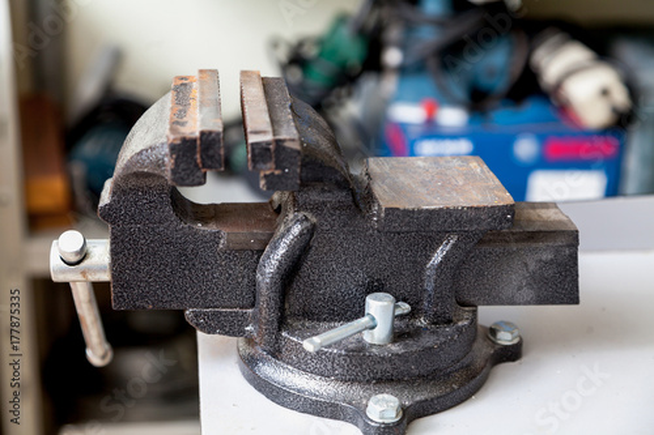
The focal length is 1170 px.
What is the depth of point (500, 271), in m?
0.729
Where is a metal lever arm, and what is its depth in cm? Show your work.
Location: (83, 288)
Opposite edges: (71, 230), (102, 366)
Size in pixels = √((102 - 71)² + (366 - 230)²) = 139 px
Physical size ≈ 8.5 cm
Depth = focal length · physical size / size in pixels = 1170 · 8.5 / 139 = 71.5 cm
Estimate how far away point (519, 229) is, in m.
0.731
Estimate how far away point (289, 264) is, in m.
0.696
